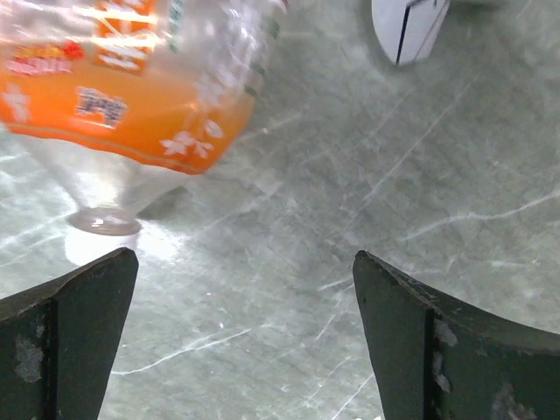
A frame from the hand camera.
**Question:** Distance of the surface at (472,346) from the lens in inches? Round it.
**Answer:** 3 in

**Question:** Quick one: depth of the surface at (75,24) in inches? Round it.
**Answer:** 5 in

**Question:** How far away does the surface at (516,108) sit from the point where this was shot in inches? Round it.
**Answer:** 8 in

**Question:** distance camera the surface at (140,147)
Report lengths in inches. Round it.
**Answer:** 5 in

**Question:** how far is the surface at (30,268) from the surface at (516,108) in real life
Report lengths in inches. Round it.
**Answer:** 11 in

